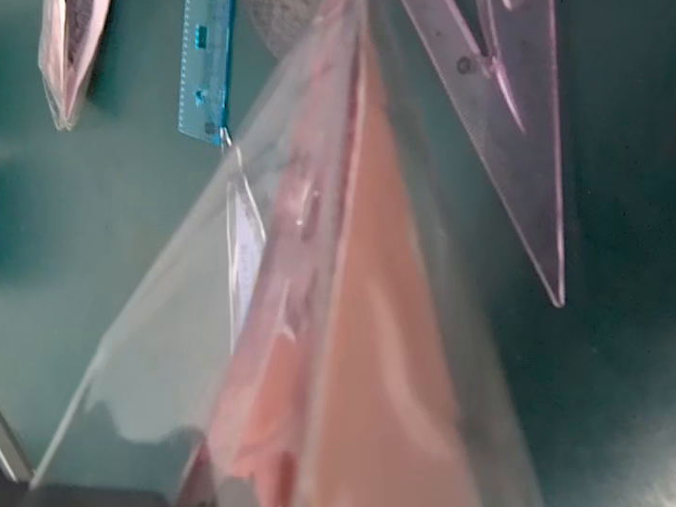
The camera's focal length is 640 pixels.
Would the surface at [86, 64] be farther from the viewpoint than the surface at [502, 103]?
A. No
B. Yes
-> B. Yes
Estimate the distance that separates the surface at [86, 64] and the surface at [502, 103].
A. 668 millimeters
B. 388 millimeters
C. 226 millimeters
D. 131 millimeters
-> C. 226 millimeters
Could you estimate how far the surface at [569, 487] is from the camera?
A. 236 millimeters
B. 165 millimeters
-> B. 165 millimeters
